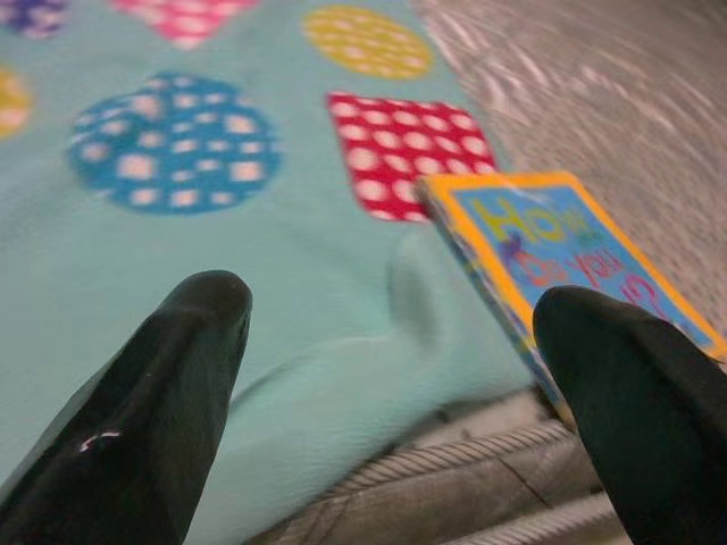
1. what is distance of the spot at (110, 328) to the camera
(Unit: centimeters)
About 20cm.
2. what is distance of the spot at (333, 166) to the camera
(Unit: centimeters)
About 32cm.
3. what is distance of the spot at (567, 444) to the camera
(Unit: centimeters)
About 24cm.
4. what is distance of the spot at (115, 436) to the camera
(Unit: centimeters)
About 5cm.
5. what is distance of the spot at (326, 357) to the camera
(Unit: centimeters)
About 21cm.
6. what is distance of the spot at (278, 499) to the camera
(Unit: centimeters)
About 17cm.
